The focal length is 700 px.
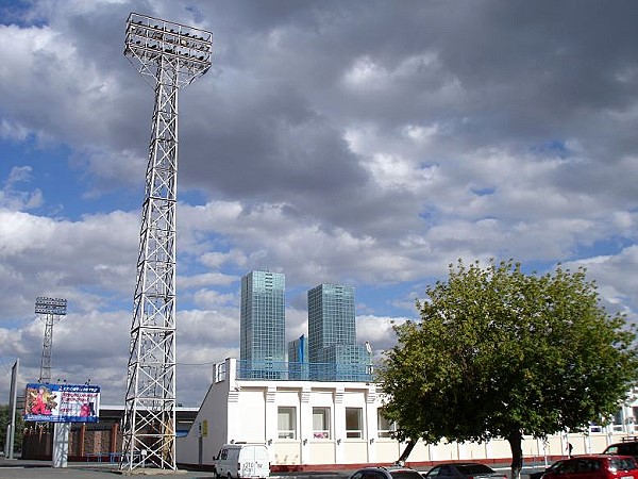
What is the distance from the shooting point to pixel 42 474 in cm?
4153

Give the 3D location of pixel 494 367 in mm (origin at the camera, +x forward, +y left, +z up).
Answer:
(26609, -6735, -4904)

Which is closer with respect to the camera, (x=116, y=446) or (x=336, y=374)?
(x=336, y=374)

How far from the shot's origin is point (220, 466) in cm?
3681

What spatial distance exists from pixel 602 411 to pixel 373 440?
75.9ft

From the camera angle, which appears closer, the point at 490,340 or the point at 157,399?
the point at 490,340

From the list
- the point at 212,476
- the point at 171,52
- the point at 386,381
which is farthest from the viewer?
the point at 171,52

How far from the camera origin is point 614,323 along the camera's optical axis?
27.2 metres

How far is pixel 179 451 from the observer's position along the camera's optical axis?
53.9 metres

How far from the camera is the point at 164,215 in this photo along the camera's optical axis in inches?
1917

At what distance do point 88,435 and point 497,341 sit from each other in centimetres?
6352

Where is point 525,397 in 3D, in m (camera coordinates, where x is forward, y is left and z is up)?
(26.34, -7.84, -5.98)

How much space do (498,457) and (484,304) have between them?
27075 mm

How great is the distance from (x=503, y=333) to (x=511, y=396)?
2.40 meters

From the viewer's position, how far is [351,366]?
1950 inches

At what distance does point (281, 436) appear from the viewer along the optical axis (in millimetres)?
45844

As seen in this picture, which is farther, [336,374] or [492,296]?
[336,374]

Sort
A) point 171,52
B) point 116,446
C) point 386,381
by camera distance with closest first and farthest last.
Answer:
point 386,381, point 171,52, point 116,446

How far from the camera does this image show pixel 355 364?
49.5 m

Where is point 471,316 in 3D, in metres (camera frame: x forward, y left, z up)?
(27.78, -6.10, -3.08)

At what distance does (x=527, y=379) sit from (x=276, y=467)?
76.0 feet

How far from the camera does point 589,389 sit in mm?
26859

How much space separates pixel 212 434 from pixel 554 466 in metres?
27.1
